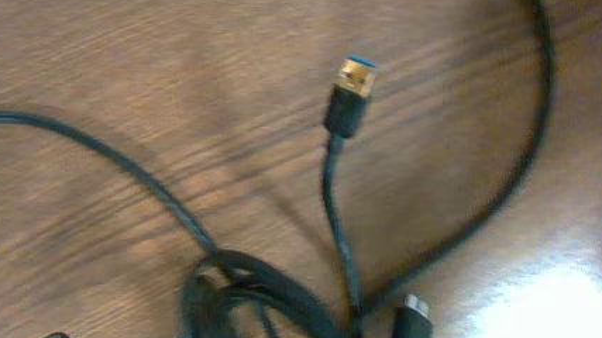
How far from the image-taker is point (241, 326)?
0.757ft

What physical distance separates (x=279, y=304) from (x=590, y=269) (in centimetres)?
18.7

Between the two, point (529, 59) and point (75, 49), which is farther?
point (529, 59)

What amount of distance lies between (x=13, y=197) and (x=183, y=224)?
0.085 metres

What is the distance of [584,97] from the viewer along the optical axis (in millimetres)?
292

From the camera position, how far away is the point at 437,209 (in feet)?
0.860

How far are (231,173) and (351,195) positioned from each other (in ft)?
0.217

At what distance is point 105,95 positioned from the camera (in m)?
0.231

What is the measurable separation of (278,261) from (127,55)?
13.3cm

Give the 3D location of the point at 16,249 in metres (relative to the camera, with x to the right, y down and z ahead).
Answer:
(-0.140, 0.040, 0.211)

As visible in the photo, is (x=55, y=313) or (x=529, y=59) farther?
(x=529, y=59)

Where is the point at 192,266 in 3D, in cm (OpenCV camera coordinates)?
(-5.6, 5.0, 22.9)

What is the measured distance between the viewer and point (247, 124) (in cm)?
24.5

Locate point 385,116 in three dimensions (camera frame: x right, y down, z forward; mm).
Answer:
(46, -29, 263)

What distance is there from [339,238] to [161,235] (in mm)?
93

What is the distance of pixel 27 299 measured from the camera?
0.209 meters

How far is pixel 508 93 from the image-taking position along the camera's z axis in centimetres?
28.2

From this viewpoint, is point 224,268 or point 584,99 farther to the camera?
point 584,99

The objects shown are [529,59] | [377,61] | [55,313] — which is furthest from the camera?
[529,59]

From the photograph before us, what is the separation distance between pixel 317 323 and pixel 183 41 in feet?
0.532

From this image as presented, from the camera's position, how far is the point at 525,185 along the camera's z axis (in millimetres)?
276

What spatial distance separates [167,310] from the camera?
0.731 ft

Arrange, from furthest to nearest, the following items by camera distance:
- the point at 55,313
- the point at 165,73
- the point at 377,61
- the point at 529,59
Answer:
1. the point at 529,59
2. the point at 377,61
3. the point at 165,73
4. the point at 55,313
